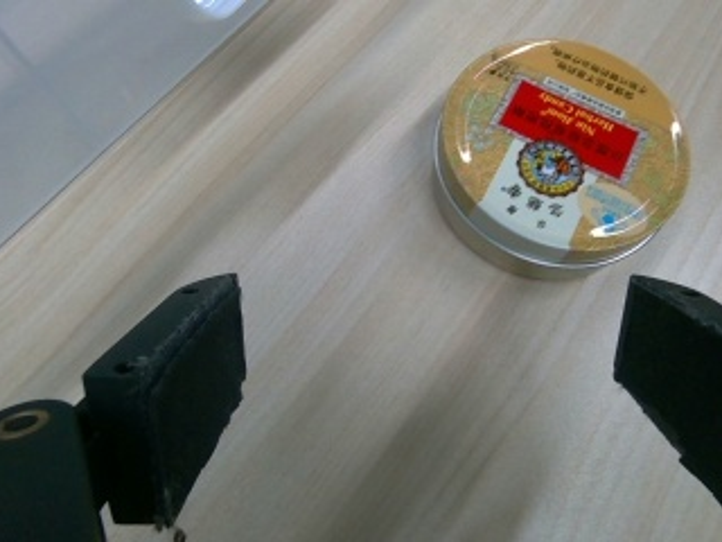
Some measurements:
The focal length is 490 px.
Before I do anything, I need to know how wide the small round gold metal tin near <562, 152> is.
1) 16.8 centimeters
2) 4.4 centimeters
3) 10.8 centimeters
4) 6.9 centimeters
4

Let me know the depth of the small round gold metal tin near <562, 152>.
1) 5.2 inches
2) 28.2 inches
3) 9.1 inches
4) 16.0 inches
1

